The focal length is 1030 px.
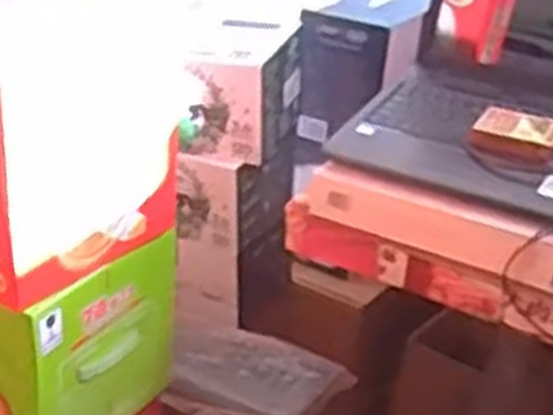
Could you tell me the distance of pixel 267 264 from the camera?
5.678 feet

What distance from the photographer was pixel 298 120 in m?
1.723

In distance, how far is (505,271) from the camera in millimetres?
1221

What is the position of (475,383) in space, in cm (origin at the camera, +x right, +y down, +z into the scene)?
(30.9, 28.4, 175.7)

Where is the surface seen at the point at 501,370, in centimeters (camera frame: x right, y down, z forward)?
(33.7, 25.5, 171.0)

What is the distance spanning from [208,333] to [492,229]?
50.6 centimetres

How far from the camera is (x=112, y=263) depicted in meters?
1.138

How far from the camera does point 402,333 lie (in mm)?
1871

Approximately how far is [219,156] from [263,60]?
15.4cm

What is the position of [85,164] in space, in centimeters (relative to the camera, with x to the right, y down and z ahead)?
(-19.3, -4.5, 104.4)

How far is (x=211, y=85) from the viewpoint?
4.796 ft

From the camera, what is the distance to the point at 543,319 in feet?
4.032

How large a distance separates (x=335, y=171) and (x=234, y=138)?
20.6 cm

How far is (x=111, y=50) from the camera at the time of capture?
1118 millimetres

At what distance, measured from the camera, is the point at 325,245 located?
1.370 meters
